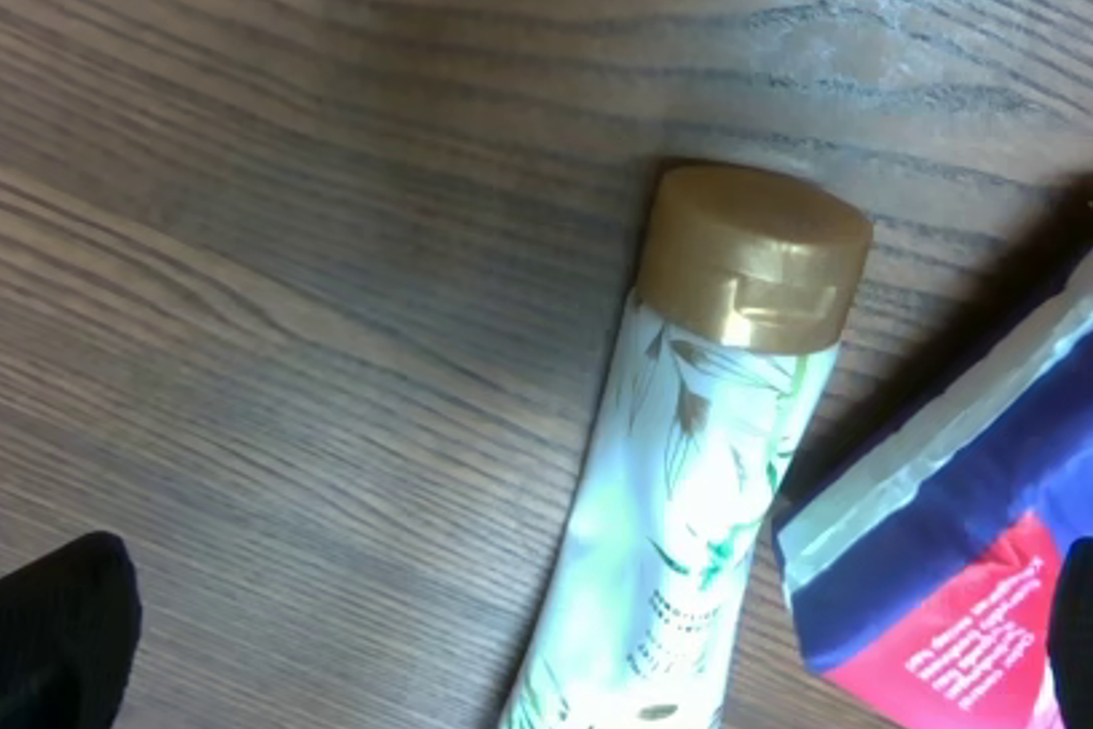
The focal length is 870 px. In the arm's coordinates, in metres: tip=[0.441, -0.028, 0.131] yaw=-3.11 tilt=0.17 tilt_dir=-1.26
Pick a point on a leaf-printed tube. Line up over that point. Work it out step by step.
Leaf-printed tube: at (754, 245)
Spot straight below the gripper: (603, 258)
Offset right in the image ~ 0.031 m
Offset up in the image ~ 0.017 m
Image right, in the arm's axes = (cos(yaw), sin(yaw)) = (cos(-3.11), sin(-3.11)) = (-1.000, -0.032)
Image up, in the arm's axes = (-sin(yaw), cos(yaw)) = (0.032, -1.000)
Move = offset right * image right + offset up * image up = 0.031 * (-1.000, -0.032) + 0.017 * (0.032, -1.000) = (-0.030, -0.018) m
Target = tip + move = (0.441, -0.028) + (-0.030, -0.018) = (0.411, -0.046) m
Distance to move = sqrt((-0.030)**2 + (-0.018)**2) = 0.035 m
Lined up before moving (within 0.02 m)? 0.035 >= 0.02, so no
